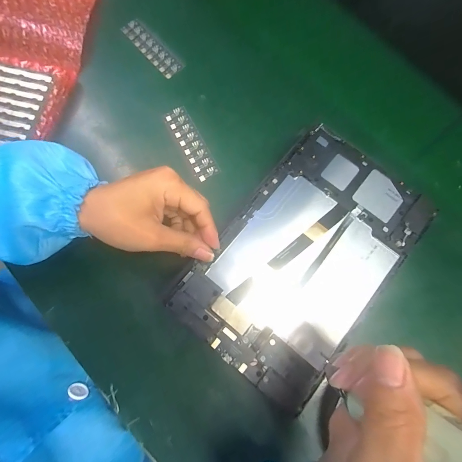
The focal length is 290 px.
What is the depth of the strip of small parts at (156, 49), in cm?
35.5
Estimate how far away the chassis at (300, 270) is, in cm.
27.5
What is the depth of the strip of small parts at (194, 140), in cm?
32.7
